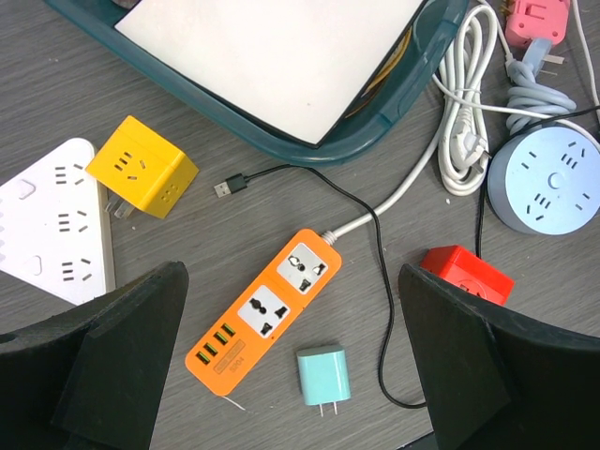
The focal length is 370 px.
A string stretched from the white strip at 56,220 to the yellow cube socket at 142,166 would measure 9.1 cm.
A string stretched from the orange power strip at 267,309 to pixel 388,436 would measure 16.6 cm.
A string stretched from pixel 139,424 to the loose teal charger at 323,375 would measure 23.0 cm.
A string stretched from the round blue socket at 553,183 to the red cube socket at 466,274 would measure 13.1 cm.
